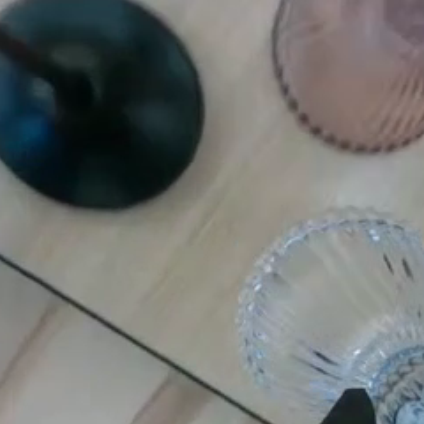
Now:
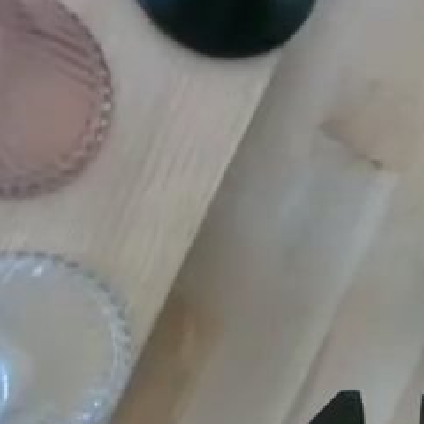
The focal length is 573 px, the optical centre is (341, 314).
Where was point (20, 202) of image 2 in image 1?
[355, 157]
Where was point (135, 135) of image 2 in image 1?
out of view
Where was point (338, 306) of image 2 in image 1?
out of view
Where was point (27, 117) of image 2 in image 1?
[379, 80]
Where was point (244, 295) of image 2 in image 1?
out of view
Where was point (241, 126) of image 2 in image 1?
out of view
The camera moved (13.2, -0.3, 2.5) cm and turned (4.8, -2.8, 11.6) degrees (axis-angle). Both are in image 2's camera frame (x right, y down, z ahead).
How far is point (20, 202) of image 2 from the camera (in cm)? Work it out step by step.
Match in image 1: (355, 157)
Lens distortion: small
Without the rotation = (355, 157) rotated by (-4.8, 2.8, -11.6) degrees = (356, 205)
Disparity in x = 356 - 20 = 336 px
Pixels from centre = 356 - 341 = 15 px
Depth = (focal length × move right - pixels from centre × move ahead) / disparity = (573 × 13.2 - 15 × 2.5) / 336 = (7563.6 - 37.5) / 336 = 7526.1 / 336 = 22.4 cm
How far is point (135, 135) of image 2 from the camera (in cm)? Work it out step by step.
Match in image 1: out of view, so can't triangulate
Estimated depth ≈ 22.8 cm
